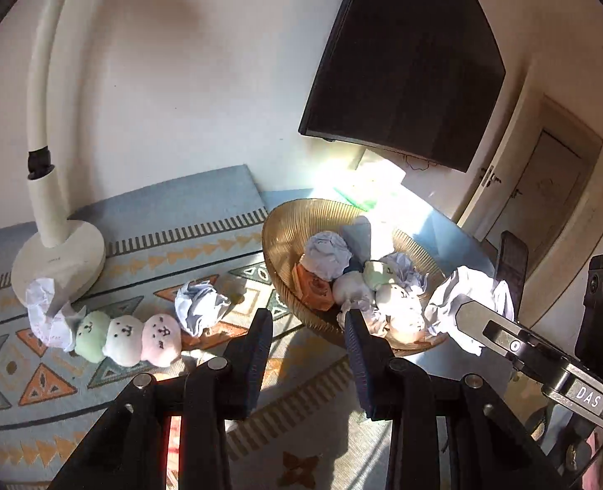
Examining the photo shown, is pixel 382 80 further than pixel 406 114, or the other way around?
pixel 406 114

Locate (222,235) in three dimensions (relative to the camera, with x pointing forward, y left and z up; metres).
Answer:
(0.374, 0.119, 0.015)

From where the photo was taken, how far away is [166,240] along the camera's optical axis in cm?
32.7

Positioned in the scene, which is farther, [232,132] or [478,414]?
[232,132]

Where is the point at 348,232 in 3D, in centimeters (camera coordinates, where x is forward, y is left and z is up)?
(34.0, -6.4, 1.7)

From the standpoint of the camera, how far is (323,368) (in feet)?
0.81

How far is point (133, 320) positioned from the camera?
7.74 inches

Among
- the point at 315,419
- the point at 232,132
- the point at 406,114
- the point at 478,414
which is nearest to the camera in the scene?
the point at 478,414

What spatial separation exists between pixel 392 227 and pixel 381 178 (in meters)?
0.23

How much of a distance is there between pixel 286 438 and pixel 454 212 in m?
1.99

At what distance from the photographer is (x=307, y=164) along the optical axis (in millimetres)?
544

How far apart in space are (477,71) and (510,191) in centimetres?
328.7

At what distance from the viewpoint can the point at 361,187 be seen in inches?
22.67

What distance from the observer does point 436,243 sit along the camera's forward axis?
0.55 m

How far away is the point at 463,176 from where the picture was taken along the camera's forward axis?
1.33 m

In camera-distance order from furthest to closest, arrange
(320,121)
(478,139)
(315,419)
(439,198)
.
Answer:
(439,198)
(478,139)
(320,121)
(315,419)

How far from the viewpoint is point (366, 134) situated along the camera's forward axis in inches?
16.90

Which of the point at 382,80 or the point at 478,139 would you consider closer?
the point at 382,80

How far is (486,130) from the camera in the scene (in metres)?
1.17

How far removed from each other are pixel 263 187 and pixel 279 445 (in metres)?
0.45

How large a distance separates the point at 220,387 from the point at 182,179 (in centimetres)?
39.2

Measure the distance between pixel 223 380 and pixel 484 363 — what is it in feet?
1.38

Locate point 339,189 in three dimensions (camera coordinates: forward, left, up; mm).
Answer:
(619, -94, 137)
